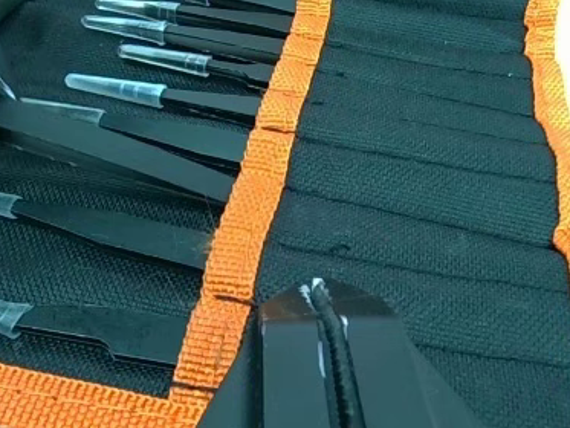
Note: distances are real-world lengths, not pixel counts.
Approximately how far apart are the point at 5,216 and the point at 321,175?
66 mm

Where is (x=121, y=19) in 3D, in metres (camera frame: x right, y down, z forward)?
(-0.046, -0.054, 0.170)

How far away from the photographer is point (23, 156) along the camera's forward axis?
131mm

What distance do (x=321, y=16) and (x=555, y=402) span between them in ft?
0.398

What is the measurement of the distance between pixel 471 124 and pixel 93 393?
0.105 metres

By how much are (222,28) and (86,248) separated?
8.5 cm

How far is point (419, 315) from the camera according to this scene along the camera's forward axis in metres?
0.108

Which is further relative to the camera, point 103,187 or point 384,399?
point 103,187

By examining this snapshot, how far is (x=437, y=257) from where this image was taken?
4.66 inches

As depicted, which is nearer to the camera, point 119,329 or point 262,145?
point 119,329

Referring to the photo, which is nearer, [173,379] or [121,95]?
[173,379]

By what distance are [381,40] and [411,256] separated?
0.254ft

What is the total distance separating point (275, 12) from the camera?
0.588 feet

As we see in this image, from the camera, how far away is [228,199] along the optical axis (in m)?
0.124

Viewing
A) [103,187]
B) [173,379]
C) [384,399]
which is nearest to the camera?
[384,399]

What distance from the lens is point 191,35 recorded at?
0.545ft

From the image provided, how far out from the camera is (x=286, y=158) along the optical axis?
134 millimetres

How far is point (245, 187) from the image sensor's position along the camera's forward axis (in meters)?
0.126

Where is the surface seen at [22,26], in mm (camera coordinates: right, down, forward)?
(-74, -53, 170)

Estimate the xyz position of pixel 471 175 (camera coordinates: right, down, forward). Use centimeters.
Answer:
(4.1, -0.8, 13.3)

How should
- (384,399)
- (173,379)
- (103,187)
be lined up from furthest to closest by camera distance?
(103,187), (173,379), (384,399)

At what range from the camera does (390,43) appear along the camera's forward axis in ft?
0.561

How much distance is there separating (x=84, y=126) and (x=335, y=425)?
0.304 feet
